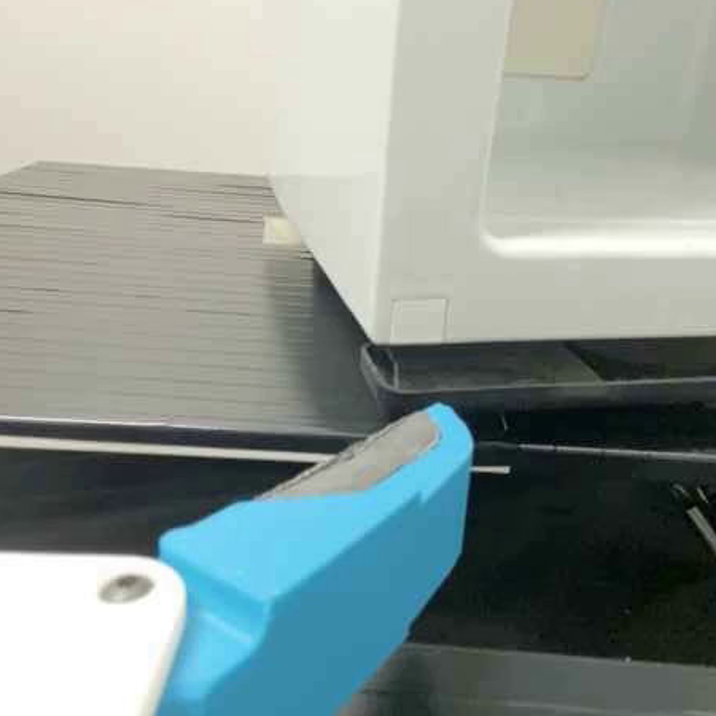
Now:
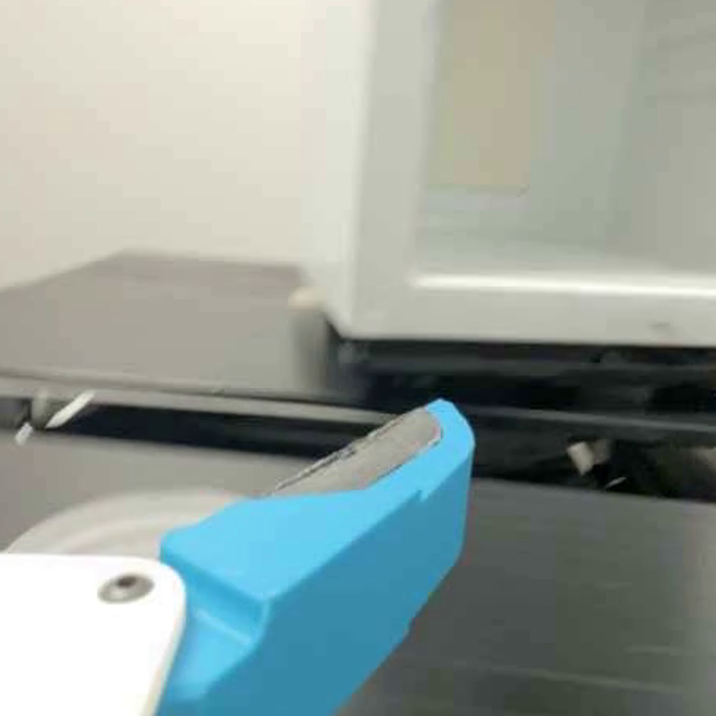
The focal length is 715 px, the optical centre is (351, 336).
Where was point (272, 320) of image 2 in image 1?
[239, 272]
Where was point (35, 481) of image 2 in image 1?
out of view
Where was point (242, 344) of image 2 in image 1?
[197, 319]
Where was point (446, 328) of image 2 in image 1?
[535, 323]
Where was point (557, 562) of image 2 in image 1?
out of view
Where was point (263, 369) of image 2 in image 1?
[230, 372]
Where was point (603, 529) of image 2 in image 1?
out of view
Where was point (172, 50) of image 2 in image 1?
out of view
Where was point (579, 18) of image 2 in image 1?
out of view
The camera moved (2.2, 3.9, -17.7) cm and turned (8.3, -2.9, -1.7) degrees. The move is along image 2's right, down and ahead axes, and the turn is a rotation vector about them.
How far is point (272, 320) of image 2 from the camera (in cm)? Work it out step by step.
In image 1: (239, 272)
Lens distortion: small
Without the rotation = (239, 272) rotated by (-8.3, 2.9, 1.7) degrees = (277, 373)
Parallax in y = 373 − 320 = 53 px
Pixels from centre = 373 − 336 = 37 px
Depth = (focal length × move down − pixels from centre × move ahead) / parallax = (715 × 3.9 − 37 × (-17.7)) / 53 = (2788.5 − (-654.9)) / 53 = 3443.4 / 53 = 65.0 cm
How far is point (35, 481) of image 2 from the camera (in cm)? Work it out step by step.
In image 1: out of view, so can't triangulate
Depth by eye ≈ 31.0 cm
